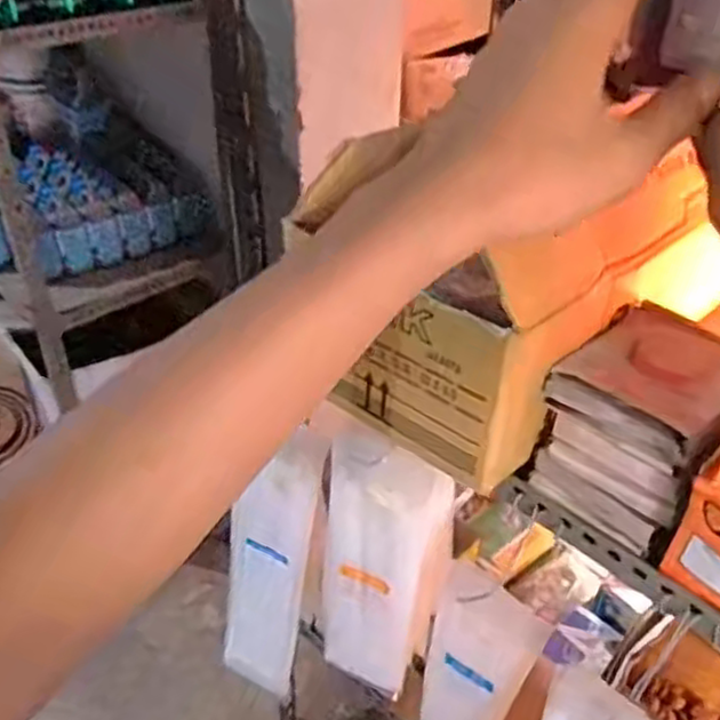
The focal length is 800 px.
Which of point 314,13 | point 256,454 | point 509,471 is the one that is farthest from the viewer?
point 314,13

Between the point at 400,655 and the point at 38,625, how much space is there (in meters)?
0.654

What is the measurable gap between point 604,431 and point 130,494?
0.445 meters

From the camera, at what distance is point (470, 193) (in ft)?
0.993

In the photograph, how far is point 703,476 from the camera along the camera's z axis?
53.7 centimetres

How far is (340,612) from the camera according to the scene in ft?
2.814

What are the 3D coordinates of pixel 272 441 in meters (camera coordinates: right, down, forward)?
(-0.033, 0.031, 0.300)

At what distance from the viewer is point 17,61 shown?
214.8 centimetres

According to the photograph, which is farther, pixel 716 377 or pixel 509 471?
pixel 509 471

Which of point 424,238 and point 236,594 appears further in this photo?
point 236,594

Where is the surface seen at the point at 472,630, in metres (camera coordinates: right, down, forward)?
(0.108, 0.258, 0.736)

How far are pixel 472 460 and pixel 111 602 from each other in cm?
42.2

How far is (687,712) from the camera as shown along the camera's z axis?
959 millimetres

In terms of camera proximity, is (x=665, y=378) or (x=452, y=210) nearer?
(x=452, y=210)

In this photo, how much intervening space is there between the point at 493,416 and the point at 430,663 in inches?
13.13

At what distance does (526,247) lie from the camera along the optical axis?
1.995 feet

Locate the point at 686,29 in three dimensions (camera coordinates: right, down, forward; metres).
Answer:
(0.139, -0.138, 0.357)

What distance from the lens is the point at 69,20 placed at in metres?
1.641

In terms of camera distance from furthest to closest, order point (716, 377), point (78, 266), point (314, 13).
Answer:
point (78, 266) → point (314, 13) → point (716, 377)

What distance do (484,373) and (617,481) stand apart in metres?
0.141

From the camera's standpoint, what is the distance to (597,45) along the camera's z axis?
1.028ft

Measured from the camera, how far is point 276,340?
28.3 centimetres

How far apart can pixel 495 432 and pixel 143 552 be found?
40.7cm
